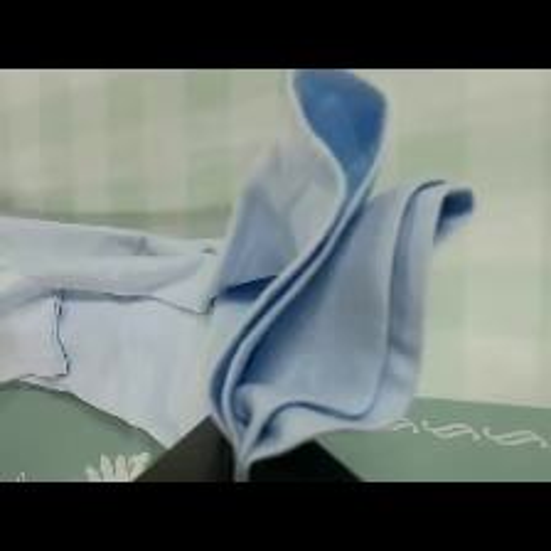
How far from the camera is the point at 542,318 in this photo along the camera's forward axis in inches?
12.06

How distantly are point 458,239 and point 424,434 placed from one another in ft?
0.39

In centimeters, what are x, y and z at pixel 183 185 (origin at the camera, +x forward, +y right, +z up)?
(42.5, -4.2, 9.2)

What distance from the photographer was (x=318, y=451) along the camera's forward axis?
0.15 metres

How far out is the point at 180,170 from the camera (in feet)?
1.39

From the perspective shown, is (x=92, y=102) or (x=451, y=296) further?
(x=92, y=102)

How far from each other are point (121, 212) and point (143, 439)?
18.5cm

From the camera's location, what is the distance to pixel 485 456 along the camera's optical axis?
0.32 metres

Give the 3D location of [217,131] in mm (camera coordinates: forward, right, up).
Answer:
(406, -15, 126)

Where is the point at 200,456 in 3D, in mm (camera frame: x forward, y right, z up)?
(144, -10, -38)

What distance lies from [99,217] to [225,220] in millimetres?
125

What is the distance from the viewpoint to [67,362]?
484mm

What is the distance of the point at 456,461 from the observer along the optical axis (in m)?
0.33

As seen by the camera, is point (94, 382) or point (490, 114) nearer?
point (490, 114)

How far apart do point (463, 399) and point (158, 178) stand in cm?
26.9

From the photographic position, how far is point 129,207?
0.45 m

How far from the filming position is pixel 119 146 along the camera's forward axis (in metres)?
0.45

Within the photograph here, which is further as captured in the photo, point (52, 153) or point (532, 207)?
point (52, 153)

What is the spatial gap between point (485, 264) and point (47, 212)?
1.196ft

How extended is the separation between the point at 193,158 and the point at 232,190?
0.04m

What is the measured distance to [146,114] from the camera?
437 millimetres
